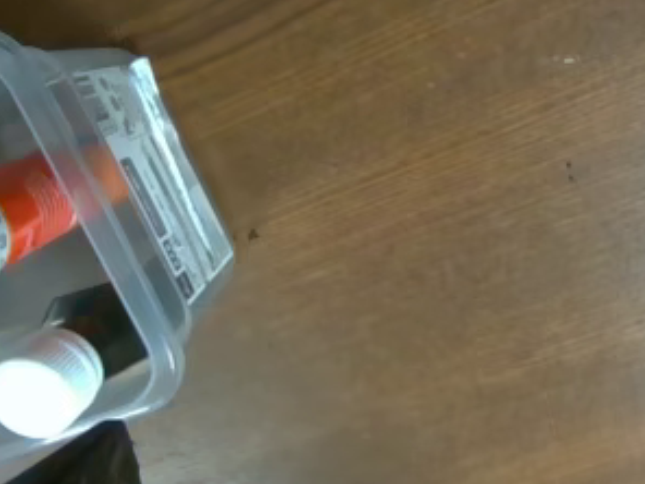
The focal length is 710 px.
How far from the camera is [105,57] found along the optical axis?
11.42 inches

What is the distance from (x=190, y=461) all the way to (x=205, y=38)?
21.2 cm

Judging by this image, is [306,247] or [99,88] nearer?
[99,88]

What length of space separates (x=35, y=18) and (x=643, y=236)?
276 millimetres

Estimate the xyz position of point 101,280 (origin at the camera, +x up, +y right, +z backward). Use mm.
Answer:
(-17, -103, -350)

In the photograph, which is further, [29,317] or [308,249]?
[29,317]

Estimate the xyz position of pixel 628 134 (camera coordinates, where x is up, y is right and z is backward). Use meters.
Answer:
(0.044, 0.124, -0.272)

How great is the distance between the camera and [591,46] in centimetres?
26.5

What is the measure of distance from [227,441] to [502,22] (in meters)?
0.240

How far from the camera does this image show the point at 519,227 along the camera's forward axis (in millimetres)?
296

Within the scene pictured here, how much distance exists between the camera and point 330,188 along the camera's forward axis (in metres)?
0.309

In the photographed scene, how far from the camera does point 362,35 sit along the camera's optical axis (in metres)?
0.284

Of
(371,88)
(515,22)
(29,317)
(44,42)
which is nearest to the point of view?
(515,22)

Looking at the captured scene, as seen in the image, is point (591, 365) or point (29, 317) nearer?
point (591, 365)

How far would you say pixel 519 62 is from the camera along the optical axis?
0.273 metres

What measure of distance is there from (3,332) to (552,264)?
0.885 ft

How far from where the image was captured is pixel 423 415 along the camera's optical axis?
0.337 m

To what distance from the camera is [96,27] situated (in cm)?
30.8

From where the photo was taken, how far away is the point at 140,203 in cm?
26.3

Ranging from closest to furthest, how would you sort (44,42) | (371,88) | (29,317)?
(371,88), (44,42), (29,317)

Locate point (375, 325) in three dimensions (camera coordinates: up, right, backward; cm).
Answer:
(-3.8, 2.5, -32.7)

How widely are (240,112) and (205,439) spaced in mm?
168

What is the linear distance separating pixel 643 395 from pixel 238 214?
200 millimetres
